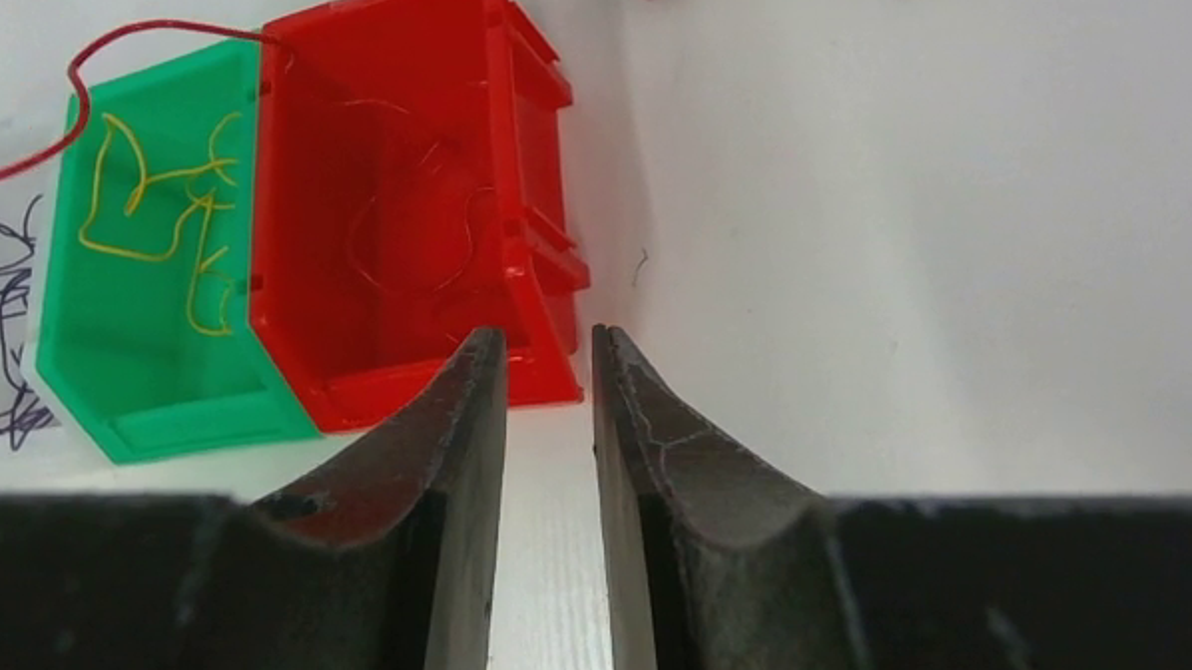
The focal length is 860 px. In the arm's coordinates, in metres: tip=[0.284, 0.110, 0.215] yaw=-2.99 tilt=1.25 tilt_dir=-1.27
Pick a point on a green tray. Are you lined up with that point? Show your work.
Green tray: at (162, 375)
Spot straight below the gripper: (766, 448)
Error right in the image: about -0.296 m
Error up in the image: about 0.045 m
Image right, in the arm's axes = (cos(yaw), sin(yaw)) = (cos(-2.99), sin(-2.99)) = (-0.989, -0.151)
Image up, in the arm's axes = (-sin(yaw), cos(yaw)) = (0.151, -0.989)
Move = error right * image right + error up * image up = -0.296 * (-0.989, -0.151) + 0.045 * (0.151, -0.989) = (0.300, 0.000) m
Target = tip + move = (0.284, 0.110) + (0.300, 0.000) = (0.584, 0.110) m
Length of the move = sqrt(0.300^2 + 0.000^2) = 0.300 m
Lined up (within 0.02 m)? 0.300 >= 0.02, so no
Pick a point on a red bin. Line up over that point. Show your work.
Red bin: at (413, 250)
Spot straight below the gripper: (766, 448)
Error right in the image: about -0.158 m
Error up in the image: about 0.098 m
Image right, in the arm's axes = (cos(yaw), sin(yaw)) = (cos(-2.99), sin(-2.99)) = (-0.989, -0.151)
Image up, in the arm's axes = (-sin(yaw), cos(yaw)) = (0.151, -0.989)
Move = error right * image right + error up * image up = -0.158 * (-0.989, -0.151) + 0.098 * (0.151, -0.989) = (0.171, -0.073) m
Target = tip + move = (0.284, 0.110) + (0.171, -0.073) = (0.455, 0.037) m
Length of the move = sqrt(0.171^2 + (-0.073)^2) = 0.186 m
Lined up before the move (within 0.02 m)? 0.186 >= 0.02, so no
